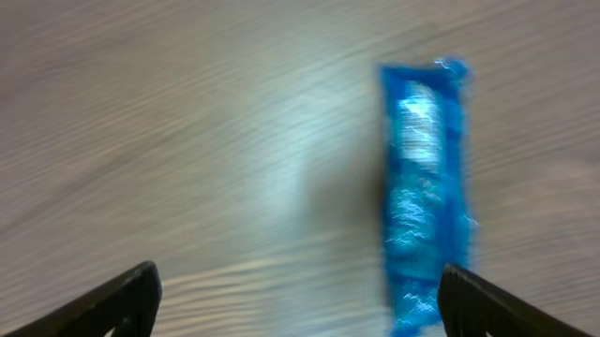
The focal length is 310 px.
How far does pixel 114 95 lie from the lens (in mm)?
264

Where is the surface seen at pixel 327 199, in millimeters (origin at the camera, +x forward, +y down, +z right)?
(240, 26, 24)

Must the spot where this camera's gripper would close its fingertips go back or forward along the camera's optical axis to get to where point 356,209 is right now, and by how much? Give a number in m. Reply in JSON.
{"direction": "forward", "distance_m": 0.142}

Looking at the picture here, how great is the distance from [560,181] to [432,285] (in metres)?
0.115

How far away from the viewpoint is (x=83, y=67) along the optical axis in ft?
0.876

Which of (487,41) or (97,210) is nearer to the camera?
(487,41)

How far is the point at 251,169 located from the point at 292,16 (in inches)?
4.86

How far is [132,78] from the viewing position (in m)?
0.260

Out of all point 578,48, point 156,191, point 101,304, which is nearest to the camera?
point 101,304

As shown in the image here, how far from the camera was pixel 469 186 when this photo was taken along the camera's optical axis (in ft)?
0.725

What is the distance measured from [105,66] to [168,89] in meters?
0.063

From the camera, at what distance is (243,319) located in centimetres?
26.2

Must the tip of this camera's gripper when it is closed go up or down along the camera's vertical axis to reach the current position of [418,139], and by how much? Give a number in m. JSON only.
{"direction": "up", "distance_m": 0.055}

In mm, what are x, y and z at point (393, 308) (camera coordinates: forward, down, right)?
(238, 111, 76)

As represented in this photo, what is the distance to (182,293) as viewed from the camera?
270 millimetres

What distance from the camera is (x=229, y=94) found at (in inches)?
9.69

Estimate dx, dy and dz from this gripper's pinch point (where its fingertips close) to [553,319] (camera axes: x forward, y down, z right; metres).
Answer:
(-0.034, -0.004, 0.052)

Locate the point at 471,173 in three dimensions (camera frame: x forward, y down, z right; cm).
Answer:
(22.0, 0.5, 12.6)

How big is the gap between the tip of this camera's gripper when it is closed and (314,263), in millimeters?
159

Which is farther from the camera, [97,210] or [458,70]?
[97,210]

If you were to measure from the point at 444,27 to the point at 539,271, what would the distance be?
7.42 inches

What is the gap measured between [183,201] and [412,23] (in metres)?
0.230

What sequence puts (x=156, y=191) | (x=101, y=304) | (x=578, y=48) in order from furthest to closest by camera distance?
(x=156, y=191)
(x=578, y=48)
(x=101, y=304)

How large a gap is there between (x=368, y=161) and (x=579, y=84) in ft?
0.486

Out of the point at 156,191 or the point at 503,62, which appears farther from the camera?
the point at 156,191

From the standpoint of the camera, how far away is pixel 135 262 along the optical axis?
10.85 inches

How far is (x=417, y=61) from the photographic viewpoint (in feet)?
0.720
